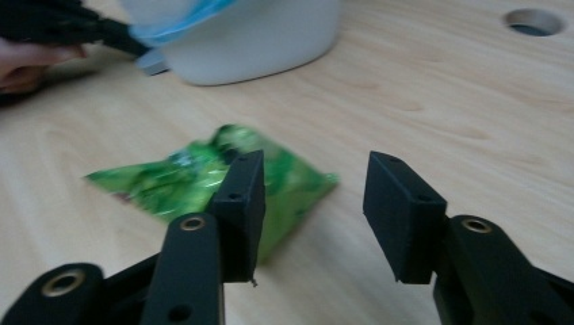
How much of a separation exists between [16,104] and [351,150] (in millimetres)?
343

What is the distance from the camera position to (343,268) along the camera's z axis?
17.0cm

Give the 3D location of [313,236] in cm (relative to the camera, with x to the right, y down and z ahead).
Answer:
(1.7, 4.6, 18.4)

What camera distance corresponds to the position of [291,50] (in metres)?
0.264

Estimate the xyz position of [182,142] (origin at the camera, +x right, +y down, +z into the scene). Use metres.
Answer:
(-0.087, -0.016, 0.244)

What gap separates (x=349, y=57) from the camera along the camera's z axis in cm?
28.4

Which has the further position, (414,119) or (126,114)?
(126,114)

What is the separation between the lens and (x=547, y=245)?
0.540ft

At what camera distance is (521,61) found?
253mm

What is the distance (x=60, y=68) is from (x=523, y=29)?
0.497 metres

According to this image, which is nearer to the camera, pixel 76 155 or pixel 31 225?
pixel 31 225

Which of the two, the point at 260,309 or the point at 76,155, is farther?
the point at 76,155

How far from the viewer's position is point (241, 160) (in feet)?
0.341

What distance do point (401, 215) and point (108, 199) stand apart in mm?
216

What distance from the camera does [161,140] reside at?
0.816 feet

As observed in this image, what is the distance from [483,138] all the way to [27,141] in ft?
1.262

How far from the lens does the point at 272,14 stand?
232mm

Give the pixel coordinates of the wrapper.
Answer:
[176, 179]
